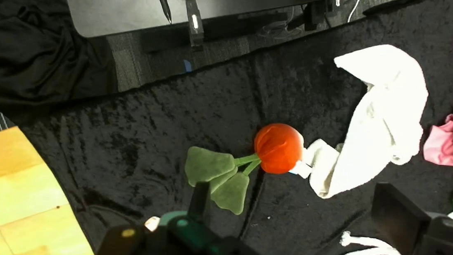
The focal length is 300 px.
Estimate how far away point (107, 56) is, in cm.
138.4
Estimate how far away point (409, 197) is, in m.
0.58
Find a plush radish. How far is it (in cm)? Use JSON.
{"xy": [279, 148], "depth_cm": 46.8}
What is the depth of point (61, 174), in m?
0.50
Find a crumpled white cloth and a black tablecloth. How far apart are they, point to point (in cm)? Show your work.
Crumpled white cloth: at (383, 124), depth ≈ 48.5 cm
Black tablecloth: at (135, 136), depth ≈ 50.5 cm
Difference across the image ≈ 40.3 cm
Depth difference = 50.5 − 48.5 = 2.0 cm
Distance = √(difference across the image² + depth difference²) = √(40.3² + 2.0²) = 40.3 cm
